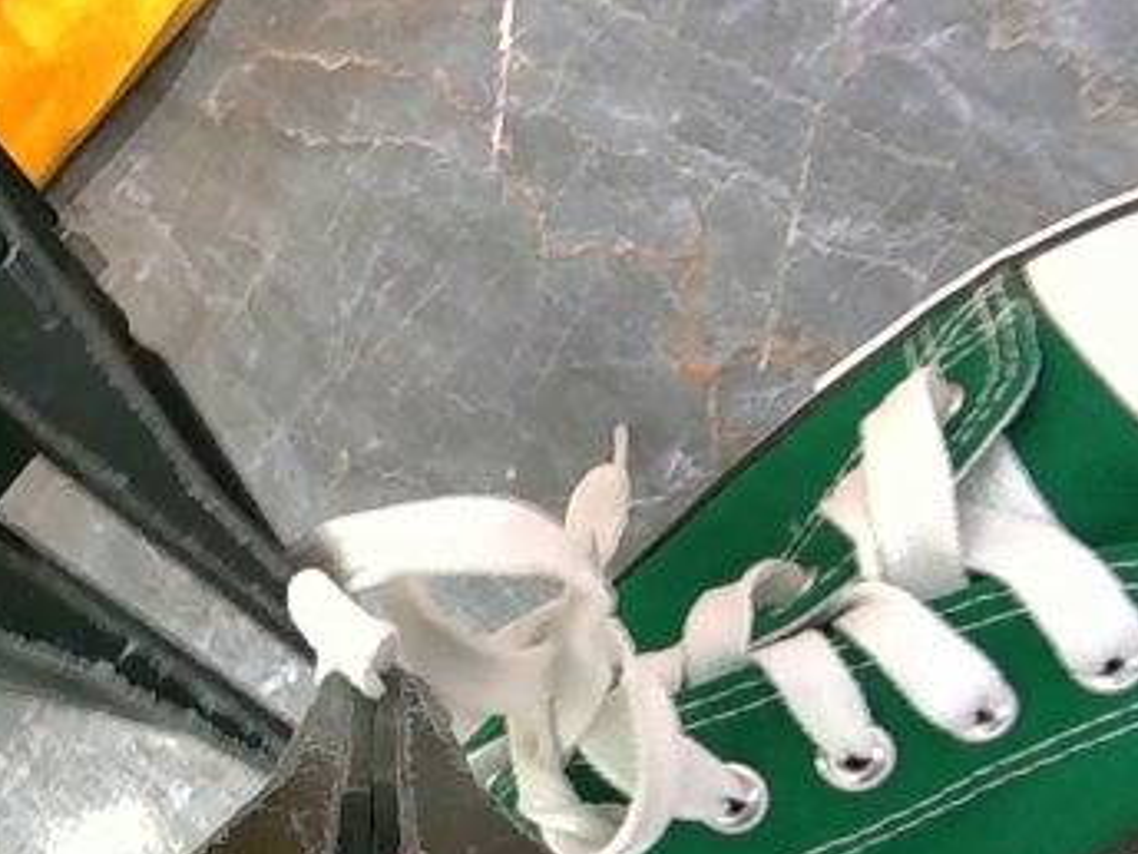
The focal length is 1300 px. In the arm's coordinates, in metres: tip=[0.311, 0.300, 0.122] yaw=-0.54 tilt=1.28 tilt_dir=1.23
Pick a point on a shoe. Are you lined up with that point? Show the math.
Shoe: pixel (1070, 607)
Going straight down, the gripper lands at: (524, 752)
Gap right in the image ≈ 0.068 m
Gap up in the image ≈ 0.014 m
Image right, in the arm's axes = (cos(yaw), sin(yaw)) = (cos(-0.54), sin(-0.54)) = (0.858, -0.514)
Image up, in the arm's axes = (-sin(yaw), cos(yaw)) = (0.514, 0.858)
Move = gap right × image right + gap up × image up = 0.068 × (0.858, -0.514) + 0.014 × (0.514, 0.858) = (0.066, -0.023) m
New position = tip + move = (0.311, 0.300) + (0.066, -0.023) = (0.377, 0.277) m
Distance to move = √(0.066² + (-0.023)²) = 0.070 m
Lined up (within 0.02 m)? 0.070 ≥ 0.02, so no
